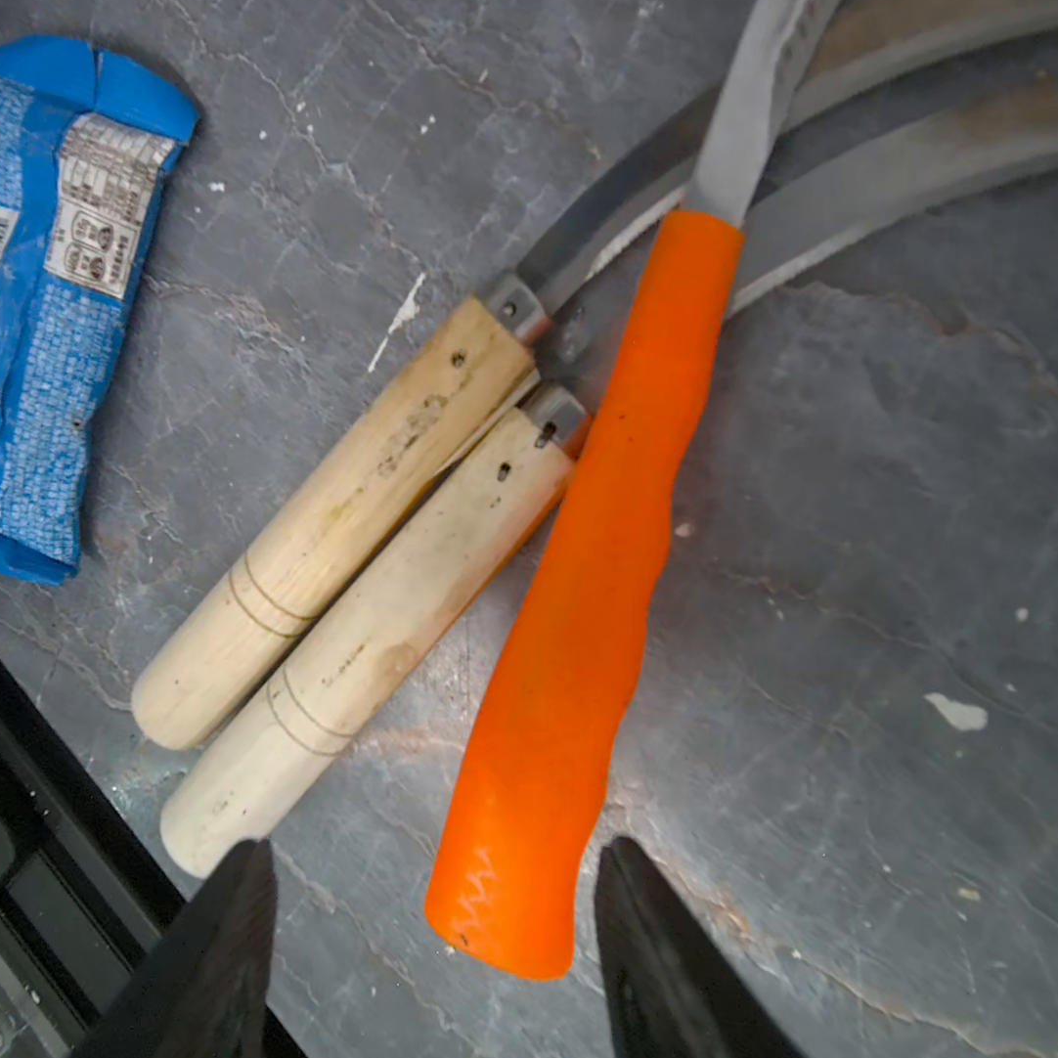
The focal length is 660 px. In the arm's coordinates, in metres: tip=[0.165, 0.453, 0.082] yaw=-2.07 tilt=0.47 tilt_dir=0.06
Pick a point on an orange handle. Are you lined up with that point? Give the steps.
Orange handle: at (536, 768)
Spot straight below the gripper: (485, 774)
Error right in the picture ≈ 0.009 m
Error up in the picture ≈ 0.002 m
Picture right, in the arm's axes = (cos(yaw), sin(yaw)) = (cos(-2.07), sin(-2.07)) = (-0.479, -0.878)
Picture up, in the arm's axes = (-sin(yaw), cos(yaw)) = (0.878, -0.479)
Move = error right · picture right + error up · picture up = 0.009 · (-0.479, -0.878) + 0.002 · (0.878, -0.479) = (-0.003, -0.009) m
New position = tip + move = (0.165, 0.453) + (-0.003, -0.009) = (0.162, 0.444) m
Length of the move = √((-0.003)² + (-0.009)²) = 0.009 m
Lined up (within 0.02 m)? 0.009 < 0.02, so yes
